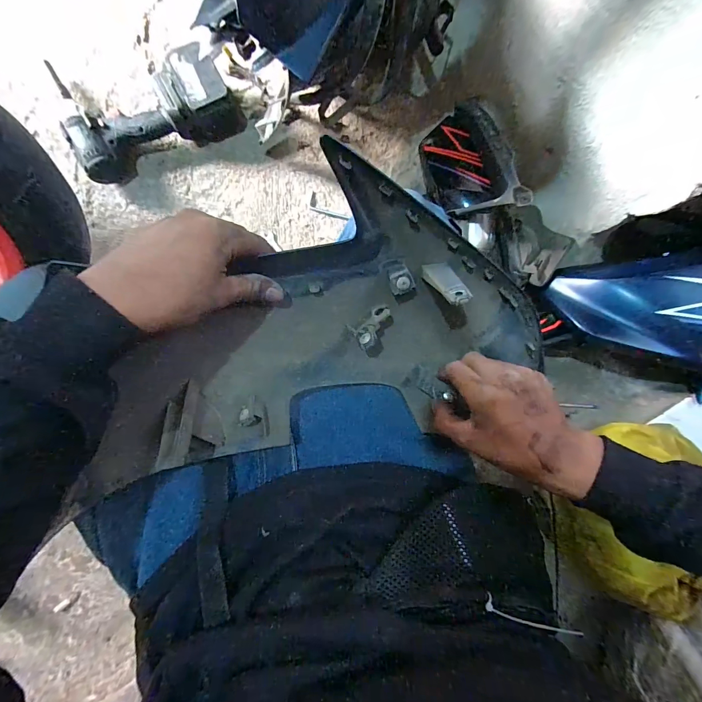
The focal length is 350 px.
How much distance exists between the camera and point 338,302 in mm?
320

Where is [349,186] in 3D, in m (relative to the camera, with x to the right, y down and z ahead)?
(-0.001, -0.115, 0.245)

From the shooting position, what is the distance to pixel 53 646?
1.822 feet

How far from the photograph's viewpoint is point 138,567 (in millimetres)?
314

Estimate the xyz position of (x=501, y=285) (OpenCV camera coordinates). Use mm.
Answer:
(136, -59, 318)

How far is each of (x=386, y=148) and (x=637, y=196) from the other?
0.404 meters

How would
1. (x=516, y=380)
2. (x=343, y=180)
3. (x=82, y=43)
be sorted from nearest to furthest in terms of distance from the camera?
(x=343, y=180)
(x=516, y=380)
(x=82, y=43)

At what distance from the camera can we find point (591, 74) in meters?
0.447

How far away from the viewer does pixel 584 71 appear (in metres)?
0.453

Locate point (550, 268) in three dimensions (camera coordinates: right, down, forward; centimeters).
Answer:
(33.8, -14.0, 59.3)

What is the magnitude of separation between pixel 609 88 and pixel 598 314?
0.313m

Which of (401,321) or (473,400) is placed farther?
(401,321)

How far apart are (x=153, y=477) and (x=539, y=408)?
0.344 m

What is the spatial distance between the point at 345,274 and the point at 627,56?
434mm

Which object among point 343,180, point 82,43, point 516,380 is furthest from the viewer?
point 82,43

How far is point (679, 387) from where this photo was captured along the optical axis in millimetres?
606

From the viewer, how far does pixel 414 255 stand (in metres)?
0.295

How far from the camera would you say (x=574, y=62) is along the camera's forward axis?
1.500 feet

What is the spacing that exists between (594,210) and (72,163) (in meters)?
0.841

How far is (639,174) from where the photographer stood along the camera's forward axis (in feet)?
1.492

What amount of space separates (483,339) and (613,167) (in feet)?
1.176

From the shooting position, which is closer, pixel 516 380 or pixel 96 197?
pixel 516 380

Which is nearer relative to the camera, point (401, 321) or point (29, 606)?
point (401, 321)
